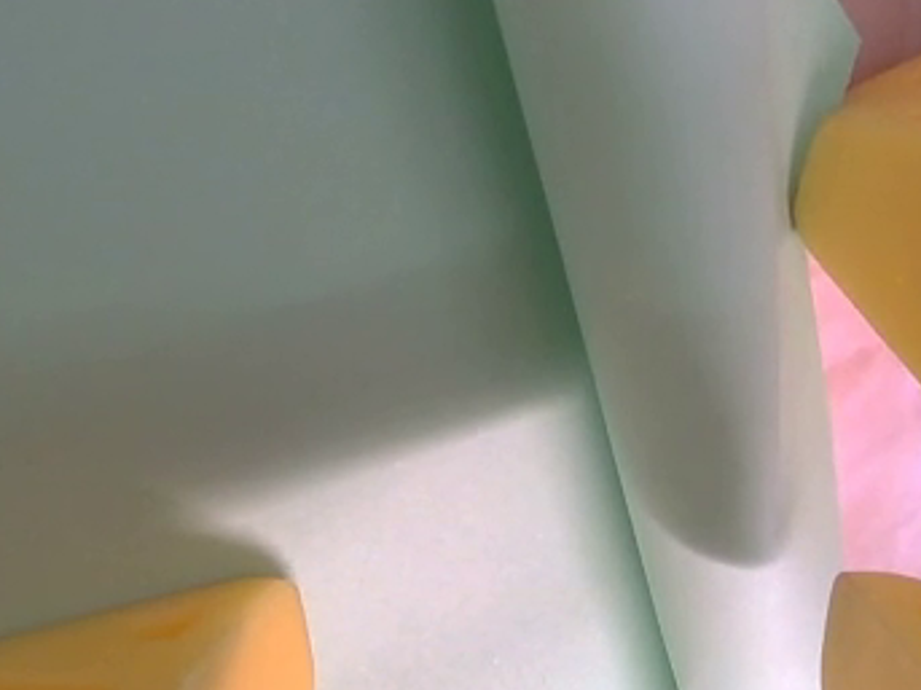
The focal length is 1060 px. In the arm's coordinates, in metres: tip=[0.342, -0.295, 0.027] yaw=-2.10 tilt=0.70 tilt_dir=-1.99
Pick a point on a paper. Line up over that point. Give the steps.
Paper: at (243, 116)
Spot straight below the gripper: (470, 545)
Gap right in the picture ≈ -0.018 m
Gap up in the picture ≈ 0.046 m
Picture right, in the arm's axes = (cos(yaw), sin(yaw)) = (cos(-2.10), sin(-2.10)) = (-0.505, -0.863)
Picture up, in the arm's axes = (-sin(yaw), cos(yaw)) = (0.863, -0.505)
Move = gap right * picture right + gap up * picture up = -0.018 * (-0.505, -0.863) + 0.046 * (0.863, -0.505) = (0.049, -0.008) m
Goal = tip + move = (0.342, -0.295) + (0.049, -0.008) = (0.391, -0.303) m
Distance to move = sqrt(0.049^2 + (-0.008)^2) = 0.050 m
Lined up already (within 0.02 m)? 0.050 >= 0.02, so no
